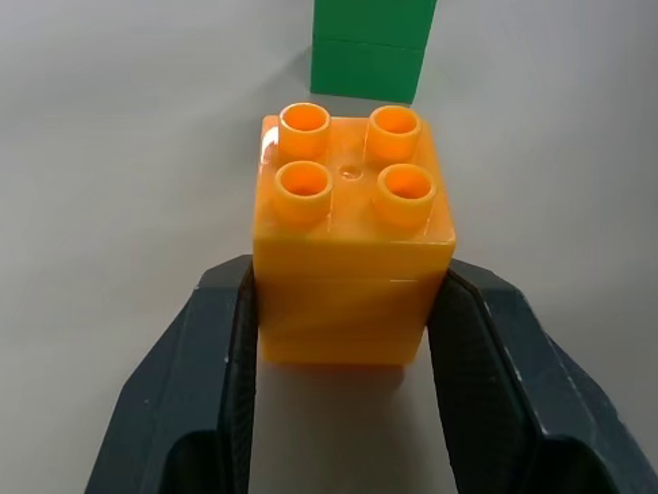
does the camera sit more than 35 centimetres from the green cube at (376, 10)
no
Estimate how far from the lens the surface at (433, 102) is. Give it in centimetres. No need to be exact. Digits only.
18
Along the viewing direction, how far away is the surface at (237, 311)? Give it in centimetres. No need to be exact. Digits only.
8
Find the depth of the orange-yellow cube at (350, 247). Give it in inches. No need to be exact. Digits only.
3
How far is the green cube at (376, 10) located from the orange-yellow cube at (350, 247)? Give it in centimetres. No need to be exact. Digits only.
10
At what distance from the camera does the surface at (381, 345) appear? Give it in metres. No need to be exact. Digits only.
0.11
